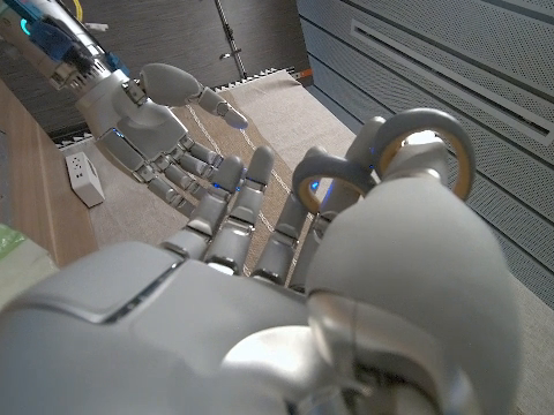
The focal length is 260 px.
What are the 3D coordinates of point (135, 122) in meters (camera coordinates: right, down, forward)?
(-0.158, -0.088, 0.309)

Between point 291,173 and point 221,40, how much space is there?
134.2cm

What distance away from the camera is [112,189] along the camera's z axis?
805 mm

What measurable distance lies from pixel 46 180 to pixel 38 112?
117.0 cm

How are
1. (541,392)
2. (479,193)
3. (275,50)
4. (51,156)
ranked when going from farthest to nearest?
(275,50), (479,193), (51,156), (541,392)

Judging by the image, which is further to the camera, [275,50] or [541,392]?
[275,50]

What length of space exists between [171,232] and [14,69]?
4.435 feet

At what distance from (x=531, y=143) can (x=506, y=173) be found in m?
0.160

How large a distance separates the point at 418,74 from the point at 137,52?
156.2cm

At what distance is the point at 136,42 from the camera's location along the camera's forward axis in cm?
154.9

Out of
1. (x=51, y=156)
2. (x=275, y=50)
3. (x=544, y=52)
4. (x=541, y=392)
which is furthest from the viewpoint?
(x=275, y=50)

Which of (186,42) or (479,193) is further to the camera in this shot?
(186,42)

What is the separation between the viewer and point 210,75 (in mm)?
1745

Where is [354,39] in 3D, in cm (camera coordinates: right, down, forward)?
(49.7, -97.3, 160.5)

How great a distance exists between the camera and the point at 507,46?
959mm

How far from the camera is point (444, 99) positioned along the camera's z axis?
1249 mm

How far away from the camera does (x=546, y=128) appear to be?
3.068 ft

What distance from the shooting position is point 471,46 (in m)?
1.067

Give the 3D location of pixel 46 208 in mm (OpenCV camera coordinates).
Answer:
(-442, 3, 542)

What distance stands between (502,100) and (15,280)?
151.8 centimetres

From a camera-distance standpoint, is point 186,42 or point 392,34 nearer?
point 392,34

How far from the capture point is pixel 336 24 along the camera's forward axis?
168.6 cm

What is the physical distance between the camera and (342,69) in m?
1.789
